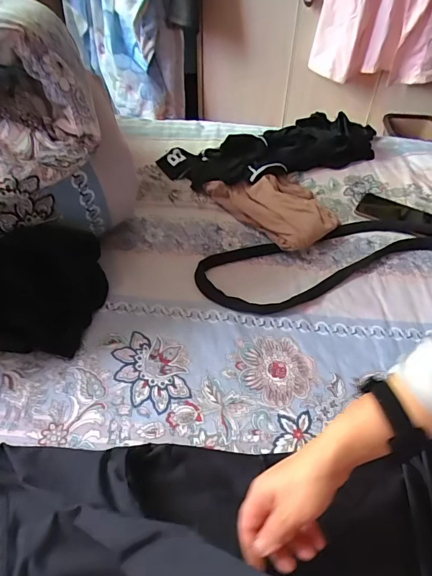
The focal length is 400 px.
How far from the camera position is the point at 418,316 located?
650mm

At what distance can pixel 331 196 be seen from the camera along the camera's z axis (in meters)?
0.864

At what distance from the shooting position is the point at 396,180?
891 millimetres

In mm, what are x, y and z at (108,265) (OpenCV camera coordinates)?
(-189, -39, 713)

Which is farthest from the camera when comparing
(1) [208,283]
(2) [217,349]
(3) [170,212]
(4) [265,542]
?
(3) [170,212]

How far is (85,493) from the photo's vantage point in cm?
43.9

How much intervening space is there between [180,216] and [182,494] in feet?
1.683

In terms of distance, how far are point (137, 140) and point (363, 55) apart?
3.307 ft

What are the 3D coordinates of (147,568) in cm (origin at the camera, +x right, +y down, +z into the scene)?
(-6.1, 25.1, 34.9)

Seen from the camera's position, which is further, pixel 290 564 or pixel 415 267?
pixel 415 267

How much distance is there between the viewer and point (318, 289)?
68.7 centimetres

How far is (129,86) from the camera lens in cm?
163.3

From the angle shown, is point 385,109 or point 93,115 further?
point 385,109

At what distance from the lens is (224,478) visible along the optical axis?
1.543ft

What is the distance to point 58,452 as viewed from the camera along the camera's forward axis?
1.596 feet

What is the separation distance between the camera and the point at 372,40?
56.63 inches

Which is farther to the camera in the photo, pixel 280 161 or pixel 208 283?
pixel 280 161

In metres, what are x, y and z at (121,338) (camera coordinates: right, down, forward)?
(-0.143, 0.077, 0.612)

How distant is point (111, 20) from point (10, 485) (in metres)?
1.584

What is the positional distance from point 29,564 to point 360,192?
2.759 ft

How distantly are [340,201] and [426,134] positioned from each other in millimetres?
1089

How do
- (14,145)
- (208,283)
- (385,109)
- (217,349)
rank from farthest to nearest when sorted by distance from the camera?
(385,109), (208,283), (217,349), (14,145)

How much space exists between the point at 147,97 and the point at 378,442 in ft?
5.337
